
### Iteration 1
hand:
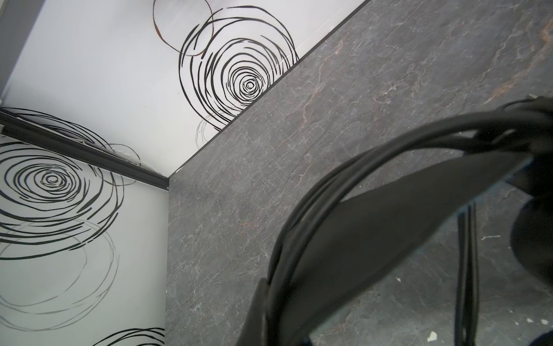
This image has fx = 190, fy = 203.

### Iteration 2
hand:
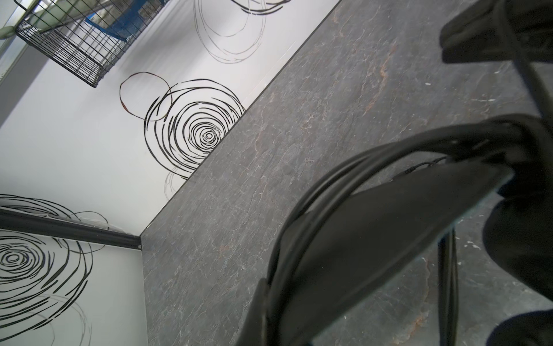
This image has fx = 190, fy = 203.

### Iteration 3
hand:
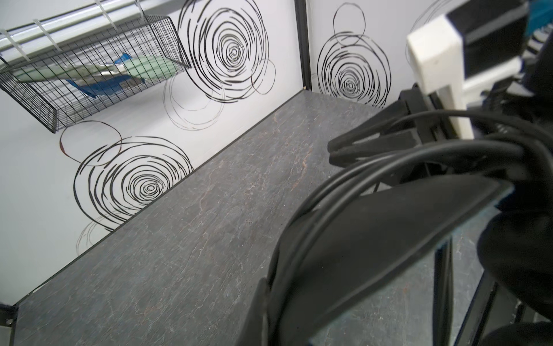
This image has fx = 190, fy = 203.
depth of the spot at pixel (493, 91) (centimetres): 13.5
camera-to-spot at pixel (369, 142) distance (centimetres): 18.4
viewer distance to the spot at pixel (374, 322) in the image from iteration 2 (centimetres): 25.3
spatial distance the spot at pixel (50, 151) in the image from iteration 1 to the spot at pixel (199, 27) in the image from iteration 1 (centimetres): 46.2
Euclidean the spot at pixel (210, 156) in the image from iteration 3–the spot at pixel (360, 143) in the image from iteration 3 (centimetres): 64.0
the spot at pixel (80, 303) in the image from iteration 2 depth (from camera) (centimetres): 46.3
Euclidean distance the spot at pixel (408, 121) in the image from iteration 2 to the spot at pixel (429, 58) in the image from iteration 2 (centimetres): 13.2
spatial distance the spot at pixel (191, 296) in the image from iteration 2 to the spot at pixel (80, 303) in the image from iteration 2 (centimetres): 28.5
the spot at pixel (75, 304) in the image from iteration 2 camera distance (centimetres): 45.6
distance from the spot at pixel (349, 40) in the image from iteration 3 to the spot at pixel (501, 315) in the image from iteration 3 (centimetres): 74.5
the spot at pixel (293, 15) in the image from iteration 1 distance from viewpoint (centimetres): 44.7
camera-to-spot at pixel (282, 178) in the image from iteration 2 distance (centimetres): 42.7
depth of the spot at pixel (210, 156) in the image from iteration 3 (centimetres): 73.9
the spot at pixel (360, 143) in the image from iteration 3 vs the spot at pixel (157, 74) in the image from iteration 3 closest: spot at pixel (360, 143) in the image from iteration 3
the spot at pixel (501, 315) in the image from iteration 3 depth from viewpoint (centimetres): 28.5
